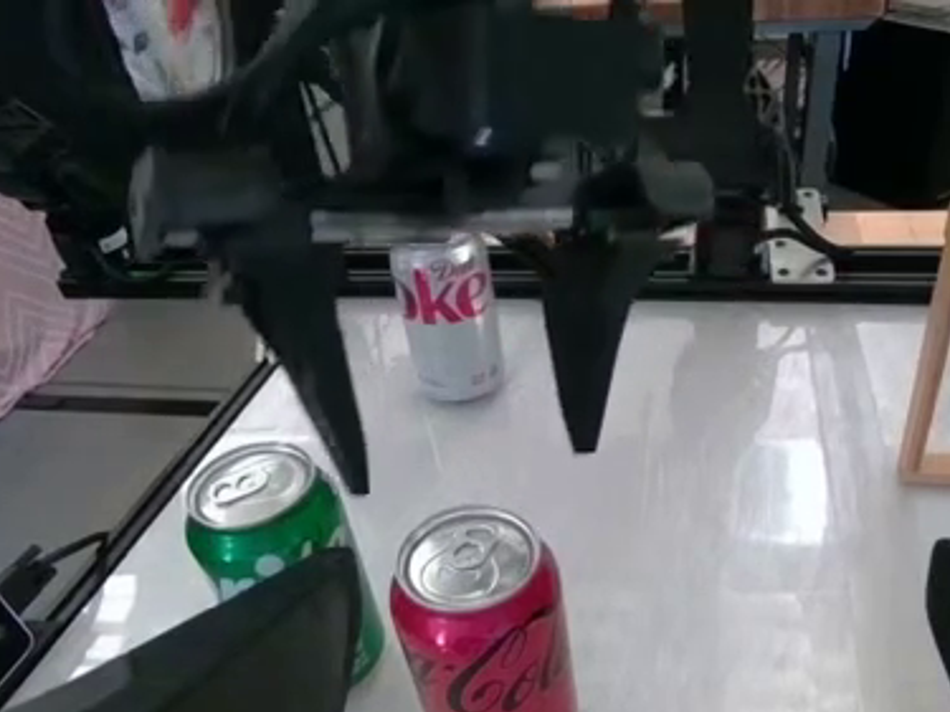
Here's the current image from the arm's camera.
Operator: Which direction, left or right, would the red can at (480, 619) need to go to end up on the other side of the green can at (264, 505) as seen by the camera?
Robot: Left.
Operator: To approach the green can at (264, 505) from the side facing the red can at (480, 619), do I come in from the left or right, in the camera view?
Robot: Right.
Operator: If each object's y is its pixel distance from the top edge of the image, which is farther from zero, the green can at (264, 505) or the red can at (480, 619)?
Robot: The red can.
